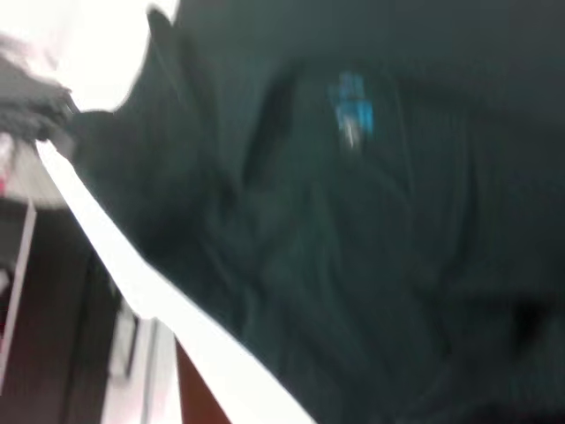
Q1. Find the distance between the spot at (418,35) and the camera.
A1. About 319 mm

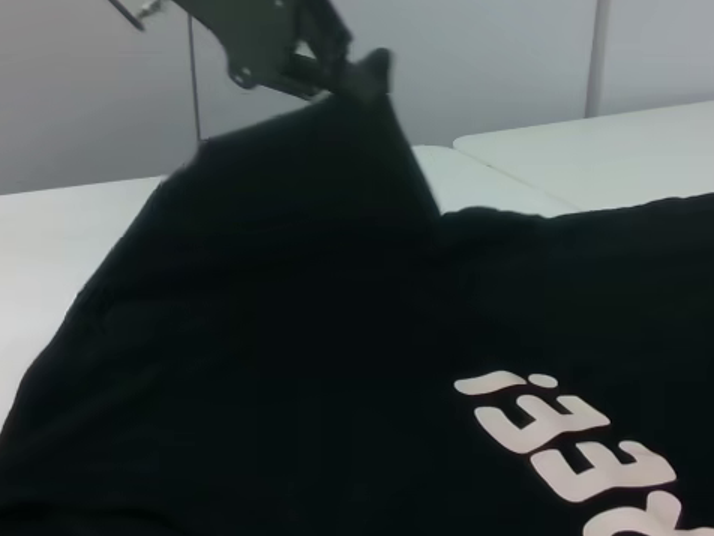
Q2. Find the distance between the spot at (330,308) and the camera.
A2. About 507 mm

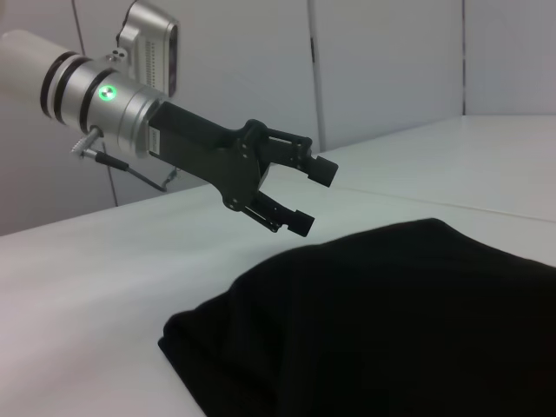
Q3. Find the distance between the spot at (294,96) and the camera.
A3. About 1002 mm

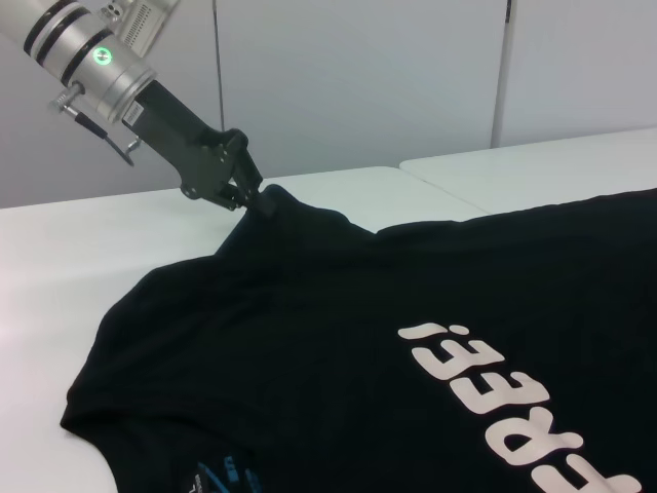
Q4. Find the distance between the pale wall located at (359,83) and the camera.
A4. About 874 mm

